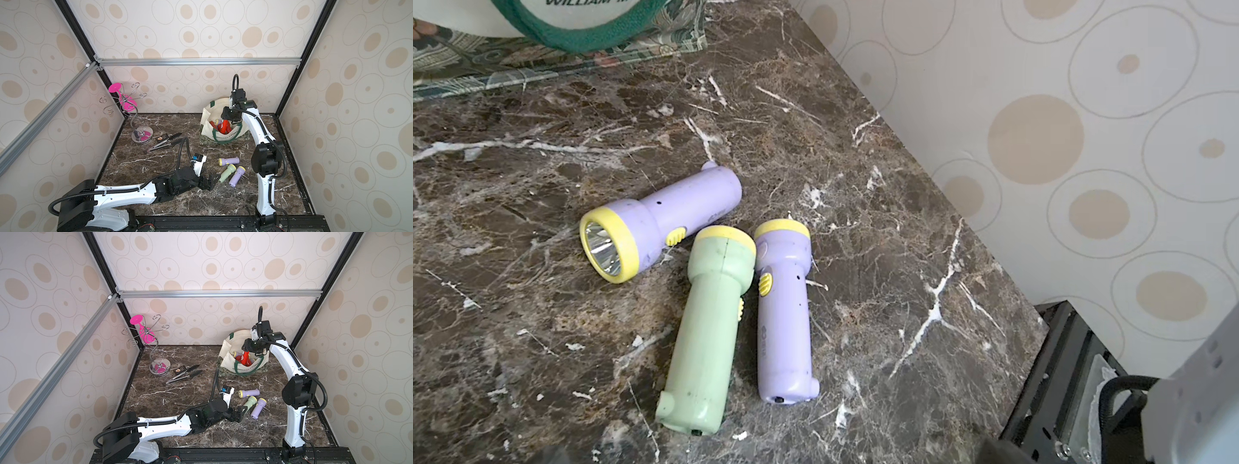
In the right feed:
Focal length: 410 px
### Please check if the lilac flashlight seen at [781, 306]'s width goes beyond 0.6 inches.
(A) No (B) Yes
B

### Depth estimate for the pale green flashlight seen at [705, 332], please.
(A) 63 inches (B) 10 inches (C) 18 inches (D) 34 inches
B

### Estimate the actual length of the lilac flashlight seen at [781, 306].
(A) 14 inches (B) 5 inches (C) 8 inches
B

